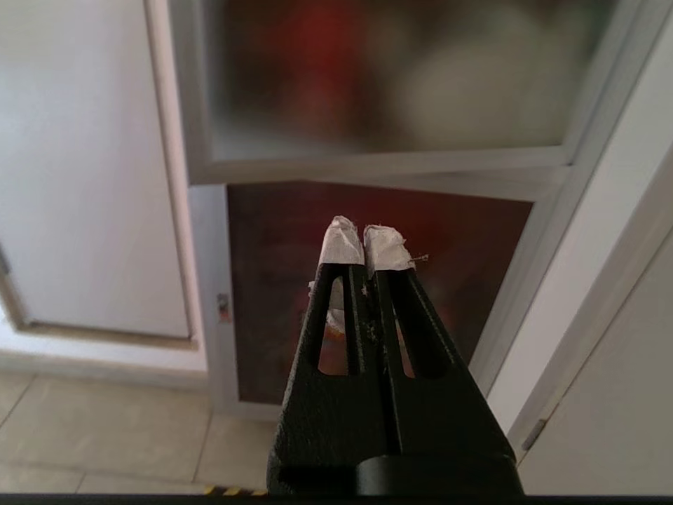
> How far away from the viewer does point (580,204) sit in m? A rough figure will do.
approx. 0.80m
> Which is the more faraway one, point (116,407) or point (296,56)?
point (116,407)
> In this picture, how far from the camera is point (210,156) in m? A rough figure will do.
approx. 0.59m
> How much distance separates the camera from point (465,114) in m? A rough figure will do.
approx. 0.66m
